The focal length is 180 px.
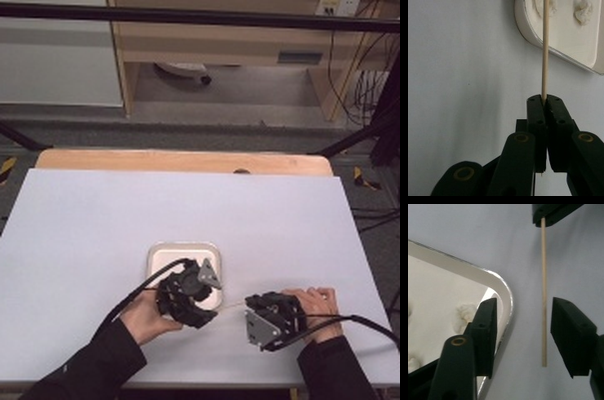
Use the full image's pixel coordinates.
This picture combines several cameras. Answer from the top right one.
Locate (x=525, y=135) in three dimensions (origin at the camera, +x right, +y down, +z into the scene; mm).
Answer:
(8, 15, 69)

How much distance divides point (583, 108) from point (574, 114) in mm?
21

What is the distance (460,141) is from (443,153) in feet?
0.04

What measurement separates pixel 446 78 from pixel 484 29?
43 mm

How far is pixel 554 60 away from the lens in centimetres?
16.7

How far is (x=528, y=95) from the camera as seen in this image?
5.77 inches

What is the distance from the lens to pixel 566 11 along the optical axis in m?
0.17

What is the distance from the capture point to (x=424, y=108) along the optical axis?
0.10 m

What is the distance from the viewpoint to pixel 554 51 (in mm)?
138

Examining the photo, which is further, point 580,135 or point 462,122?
point 462,122

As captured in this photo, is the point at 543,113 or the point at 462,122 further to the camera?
the point at 462,122

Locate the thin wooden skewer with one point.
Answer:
(543,52)

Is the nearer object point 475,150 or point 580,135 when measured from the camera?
point 580,135

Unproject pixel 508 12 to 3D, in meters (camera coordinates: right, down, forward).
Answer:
(0.002, -0.064, 0.133)

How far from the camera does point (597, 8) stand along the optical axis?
0.21 meters

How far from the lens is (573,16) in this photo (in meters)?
0.18

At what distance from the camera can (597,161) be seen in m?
0.05

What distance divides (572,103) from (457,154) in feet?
0.43
